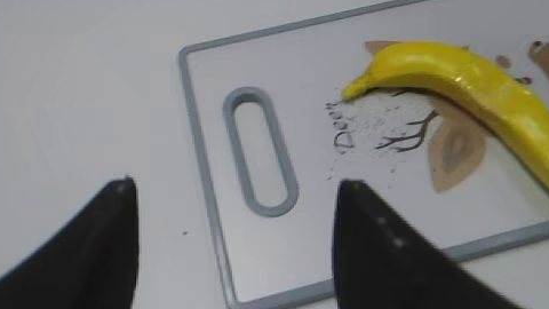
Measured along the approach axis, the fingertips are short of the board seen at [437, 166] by 24.9 centimetres.
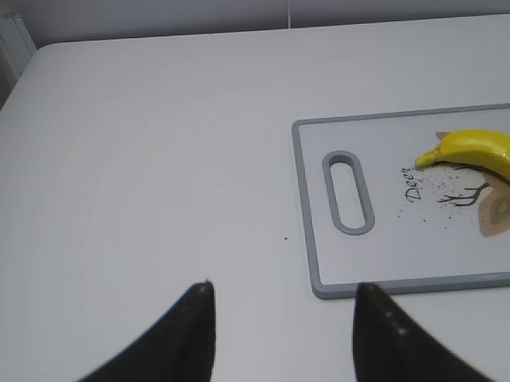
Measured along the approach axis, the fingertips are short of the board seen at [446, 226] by 26.2 centimetres.
